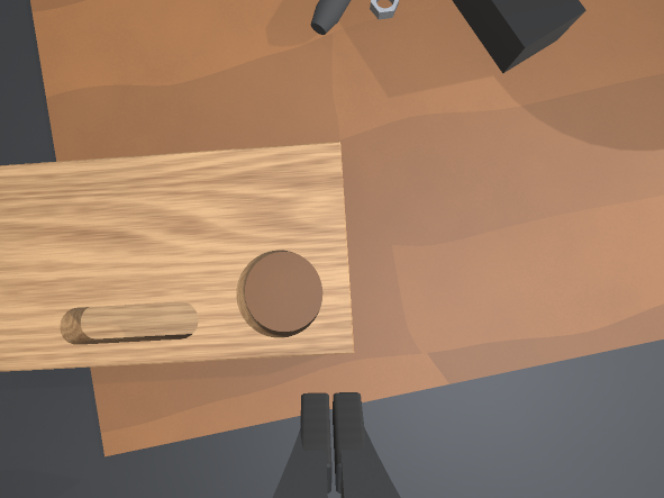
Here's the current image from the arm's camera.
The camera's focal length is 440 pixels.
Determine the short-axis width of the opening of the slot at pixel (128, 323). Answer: 0.013 m
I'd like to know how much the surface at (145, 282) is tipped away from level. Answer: 0°
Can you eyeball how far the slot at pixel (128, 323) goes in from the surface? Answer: 0.012 m
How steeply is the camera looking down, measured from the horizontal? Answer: 88°
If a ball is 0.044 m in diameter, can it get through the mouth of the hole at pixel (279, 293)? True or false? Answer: false
